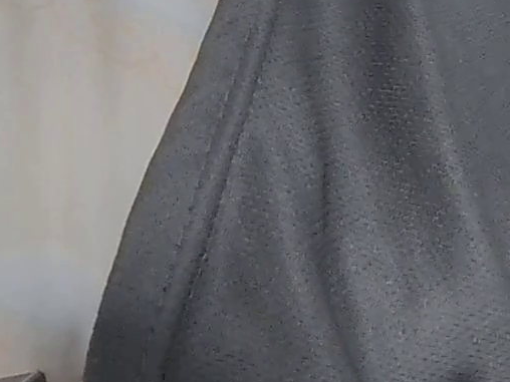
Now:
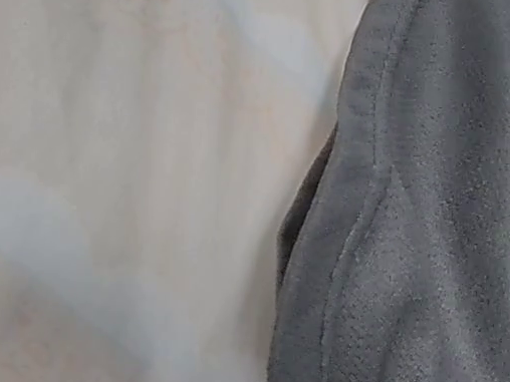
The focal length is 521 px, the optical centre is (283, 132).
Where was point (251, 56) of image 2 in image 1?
[126, 11]
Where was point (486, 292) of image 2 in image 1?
[422, 193]
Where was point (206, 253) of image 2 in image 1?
[112, 212]
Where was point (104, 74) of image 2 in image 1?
out of view
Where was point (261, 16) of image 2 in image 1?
out of view
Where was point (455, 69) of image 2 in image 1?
out of view
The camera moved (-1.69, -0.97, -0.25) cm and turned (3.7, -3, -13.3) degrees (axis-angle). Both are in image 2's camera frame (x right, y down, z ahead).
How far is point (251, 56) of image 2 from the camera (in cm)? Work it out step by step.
Same point in image 1: (126, 11)
Lens distortion: too large to triangulate
Depth ~ 12.7 cm
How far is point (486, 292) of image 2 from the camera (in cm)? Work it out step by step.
Same point in image 1: (422, 193)
Lens distortion: too large to triangulate
Depth ~ 12.8 cm
